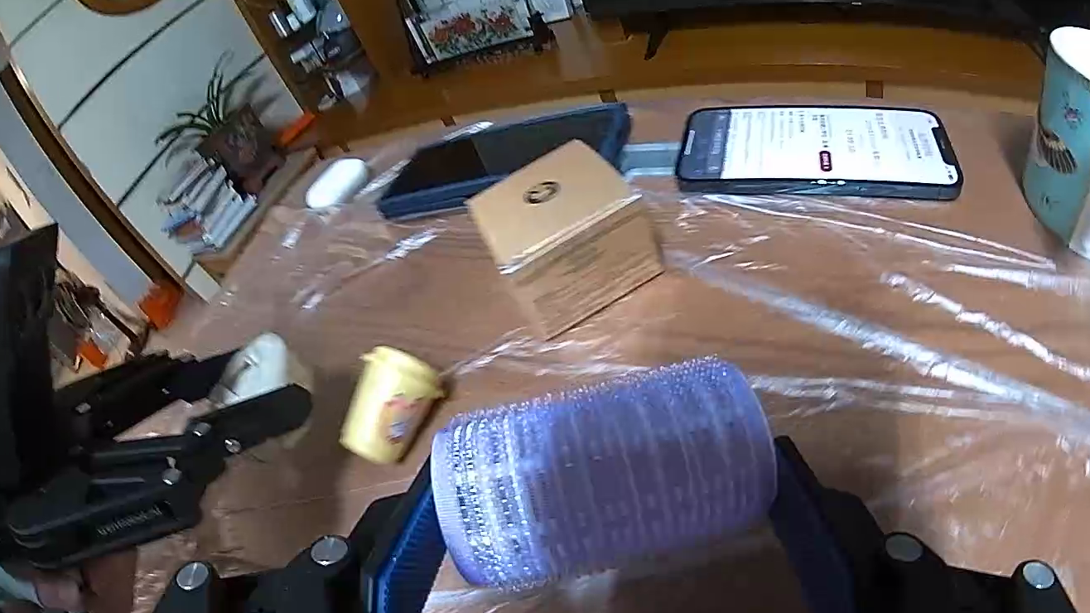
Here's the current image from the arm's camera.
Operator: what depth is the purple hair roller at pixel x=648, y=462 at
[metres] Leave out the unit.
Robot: 0.097
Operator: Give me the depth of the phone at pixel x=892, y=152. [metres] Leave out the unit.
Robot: 0.213
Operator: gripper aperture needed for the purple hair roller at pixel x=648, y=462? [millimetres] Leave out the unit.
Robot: 38
